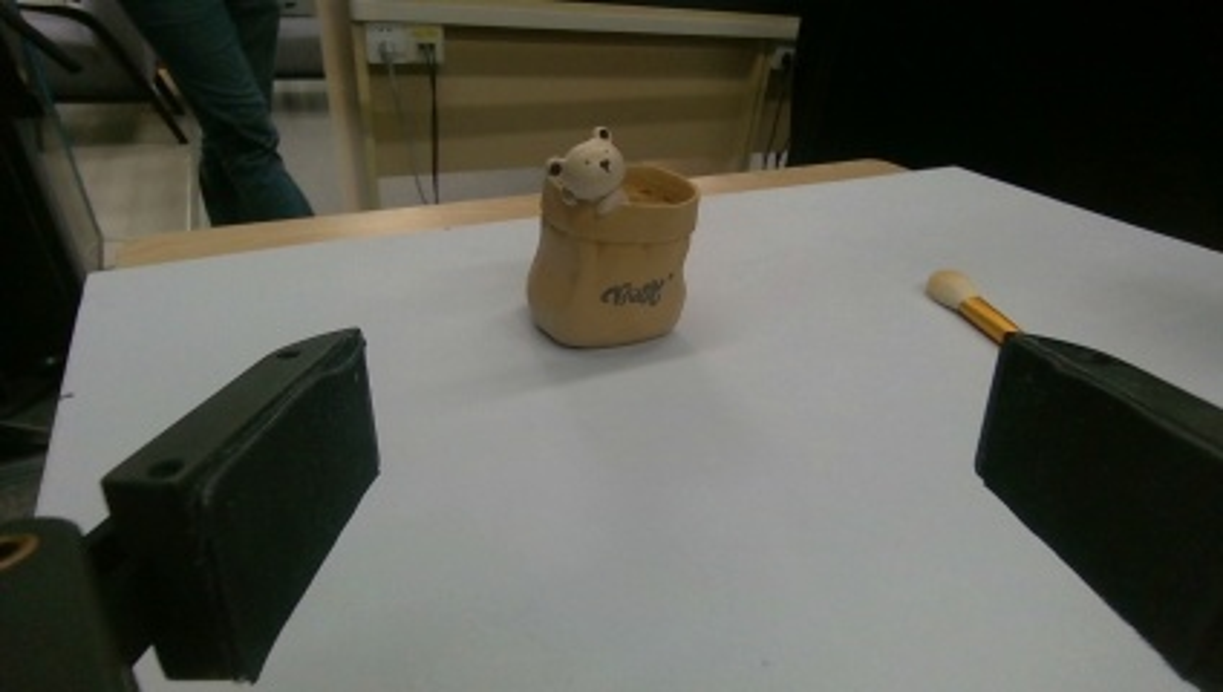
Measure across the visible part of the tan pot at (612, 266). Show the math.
Physical size ≈ 7.2 cm
Edge pixels: (541, 230), (686, 253)
Size in the image = √((686 - 541)² + (253 - 230)²) = 147 px
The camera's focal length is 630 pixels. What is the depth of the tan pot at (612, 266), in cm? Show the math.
Distance from the camera = focal length · physical size / size in the image = 630 · 7.2 / 147 = 30.9 cm
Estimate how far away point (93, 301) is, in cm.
32.6
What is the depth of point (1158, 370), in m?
0.360
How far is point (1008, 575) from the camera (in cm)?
22.1
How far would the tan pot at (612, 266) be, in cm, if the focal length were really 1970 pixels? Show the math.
Distance from the camera = focal length · physical size / size in the image = 1970 · 7.2 / 147 = 96.5 cm
